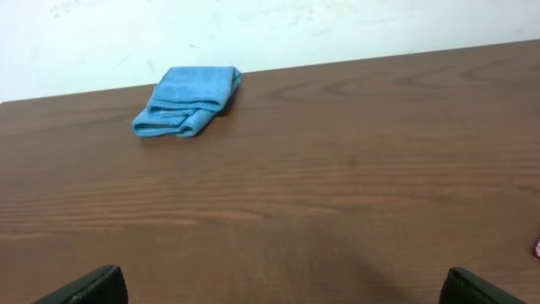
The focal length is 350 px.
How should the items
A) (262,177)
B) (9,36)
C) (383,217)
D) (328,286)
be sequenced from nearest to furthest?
(328,286)
(383,217)
(262,177)
(9,36)

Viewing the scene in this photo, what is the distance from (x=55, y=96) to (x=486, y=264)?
0.73m

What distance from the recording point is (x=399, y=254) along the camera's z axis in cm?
27.4

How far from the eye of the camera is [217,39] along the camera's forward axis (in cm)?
62.4

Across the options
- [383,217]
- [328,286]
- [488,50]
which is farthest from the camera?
[488,50]

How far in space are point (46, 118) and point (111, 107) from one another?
0.11 metres

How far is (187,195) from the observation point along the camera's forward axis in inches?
14.75

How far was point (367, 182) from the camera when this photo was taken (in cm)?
34.8

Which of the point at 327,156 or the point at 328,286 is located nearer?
the point at 328,286

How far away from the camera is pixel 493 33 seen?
58.3cm

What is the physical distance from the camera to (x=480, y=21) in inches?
22.66

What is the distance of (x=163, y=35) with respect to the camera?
0.63 meters

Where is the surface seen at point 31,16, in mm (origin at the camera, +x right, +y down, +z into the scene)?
(-423, -240, 624)

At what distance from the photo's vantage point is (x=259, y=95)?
1.787ft

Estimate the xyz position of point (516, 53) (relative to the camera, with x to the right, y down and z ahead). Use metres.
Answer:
(0.393, -0.157, 0.537)

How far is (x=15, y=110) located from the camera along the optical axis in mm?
636

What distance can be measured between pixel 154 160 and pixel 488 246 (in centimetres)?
37.1

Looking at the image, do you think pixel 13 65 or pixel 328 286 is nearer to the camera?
pixel 328 286

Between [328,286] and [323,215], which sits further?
[323,215]

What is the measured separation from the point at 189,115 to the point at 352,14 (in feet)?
1.08

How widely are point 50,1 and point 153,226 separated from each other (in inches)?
19.69

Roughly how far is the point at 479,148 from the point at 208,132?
33.2 centimetres

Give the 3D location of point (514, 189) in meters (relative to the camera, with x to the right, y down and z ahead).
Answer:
(0.229, 0.035, 0.312)
